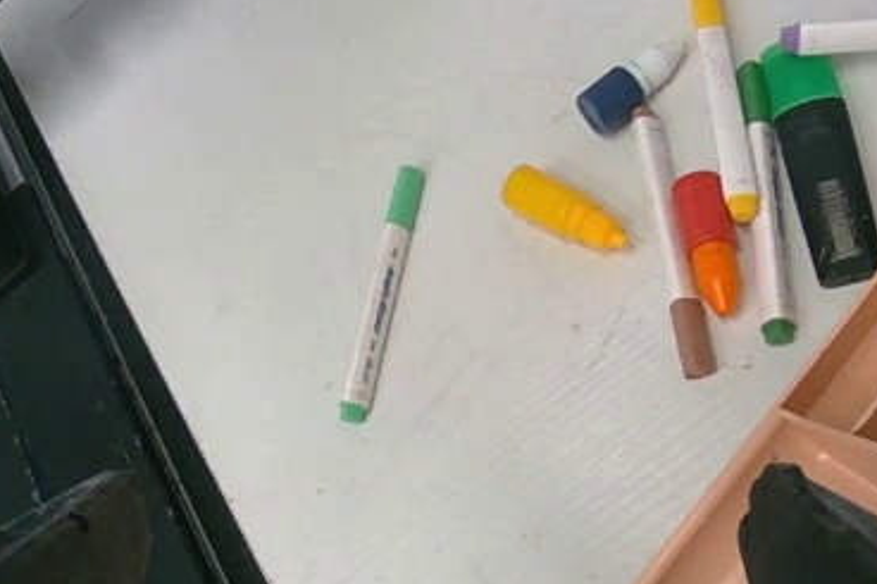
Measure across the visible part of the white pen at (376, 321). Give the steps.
Physical size ≈ 12.2 cm
Endpoints: (352, 423), (413, 168)
Size in pixels = √((413 - 352)² + (423 - 168)²) = 262 px
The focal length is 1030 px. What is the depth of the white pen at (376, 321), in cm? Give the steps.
Distance from the camera = focal length × physical size / size in pixels = 1030 × 12.2 / 262 = 48.0 cm
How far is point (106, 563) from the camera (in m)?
0.13
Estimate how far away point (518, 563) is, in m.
0.40
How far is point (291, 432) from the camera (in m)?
0.47
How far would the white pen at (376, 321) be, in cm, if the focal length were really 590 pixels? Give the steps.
Distance from the camera = focal length × physical size / size in pixels = 590 × 12.2 / 262 = 27.5 cm
